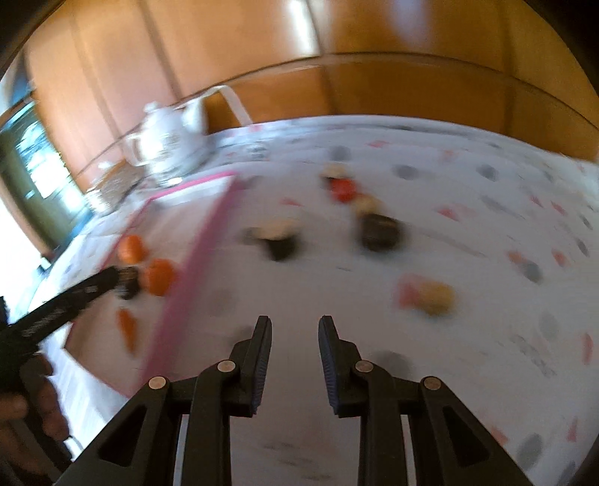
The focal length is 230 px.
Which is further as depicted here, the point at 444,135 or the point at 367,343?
the point at 444,135

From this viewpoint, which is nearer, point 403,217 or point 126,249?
point 403,217

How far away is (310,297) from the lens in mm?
180

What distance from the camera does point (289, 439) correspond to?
0.364ft

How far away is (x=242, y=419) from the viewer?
12.5 centimetres

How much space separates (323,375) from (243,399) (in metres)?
0.09

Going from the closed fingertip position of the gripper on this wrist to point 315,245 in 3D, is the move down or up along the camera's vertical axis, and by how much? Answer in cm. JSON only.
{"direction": "up", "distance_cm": 5.1}

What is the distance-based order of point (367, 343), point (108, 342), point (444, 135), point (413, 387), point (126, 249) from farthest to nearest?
point (444, 135), point (126, 249), point (108, 342), point (367, 343), point (413, 387)

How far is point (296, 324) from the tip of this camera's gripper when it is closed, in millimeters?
39

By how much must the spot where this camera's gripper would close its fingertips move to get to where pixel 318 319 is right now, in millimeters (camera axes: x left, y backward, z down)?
(-17, -37, 7)

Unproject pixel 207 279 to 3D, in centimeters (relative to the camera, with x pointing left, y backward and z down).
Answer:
(8.5, -21.5, 1.9)

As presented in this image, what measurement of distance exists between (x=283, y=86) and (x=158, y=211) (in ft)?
1.17

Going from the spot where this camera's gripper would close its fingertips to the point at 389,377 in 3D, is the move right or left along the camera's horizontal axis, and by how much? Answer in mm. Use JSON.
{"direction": "right", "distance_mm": 33}

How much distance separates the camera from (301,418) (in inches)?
4.71

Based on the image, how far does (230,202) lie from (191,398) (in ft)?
0.82

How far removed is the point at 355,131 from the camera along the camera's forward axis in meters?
0.37

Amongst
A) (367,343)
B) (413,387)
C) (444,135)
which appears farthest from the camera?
(444,135)

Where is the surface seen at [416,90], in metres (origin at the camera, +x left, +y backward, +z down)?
(-0.233, -0.300, -0.323)

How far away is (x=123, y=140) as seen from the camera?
1.936 feet

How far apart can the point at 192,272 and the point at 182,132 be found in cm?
34.9

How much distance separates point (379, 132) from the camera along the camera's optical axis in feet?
1.15

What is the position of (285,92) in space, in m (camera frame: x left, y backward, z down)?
(0.018, -0.391, -0.355)

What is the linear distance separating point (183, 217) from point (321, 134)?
291mm

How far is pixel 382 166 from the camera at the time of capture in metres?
0.28

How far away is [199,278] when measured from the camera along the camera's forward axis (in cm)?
21.1

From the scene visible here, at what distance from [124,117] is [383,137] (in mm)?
801
